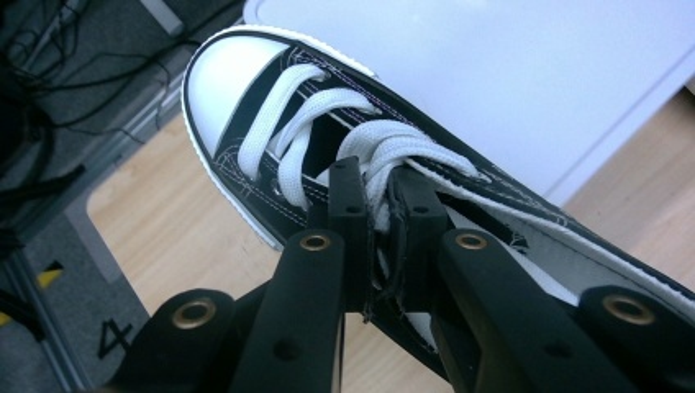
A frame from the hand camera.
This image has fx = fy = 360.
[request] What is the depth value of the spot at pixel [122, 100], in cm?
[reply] Approximately 135.3 centimeters.
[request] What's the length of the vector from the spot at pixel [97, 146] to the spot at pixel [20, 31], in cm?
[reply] Approximately 72.5 centimeters.
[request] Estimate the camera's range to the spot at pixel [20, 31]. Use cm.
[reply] Approximately 151.7 centimeters.
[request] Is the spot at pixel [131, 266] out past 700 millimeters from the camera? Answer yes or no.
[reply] No.
